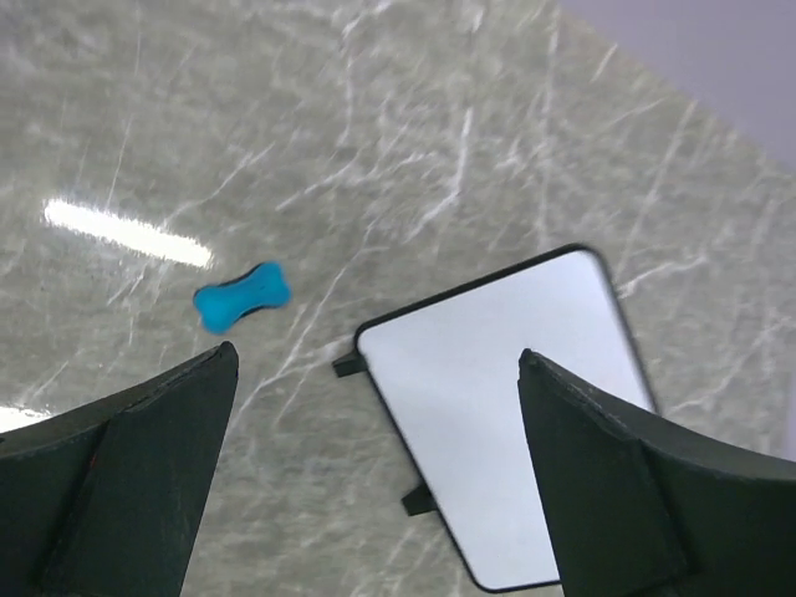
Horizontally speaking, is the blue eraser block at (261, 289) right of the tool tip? No.
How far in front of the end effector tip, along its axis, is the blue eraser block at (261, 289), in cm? Roughly 17.4 centimeters.
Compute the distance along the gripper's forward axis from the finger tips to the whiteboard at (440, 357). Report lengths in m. Roughly 0.141 meters.
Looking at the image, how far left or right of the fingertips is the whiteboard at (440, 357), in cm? Right by 4.1 centimeters.
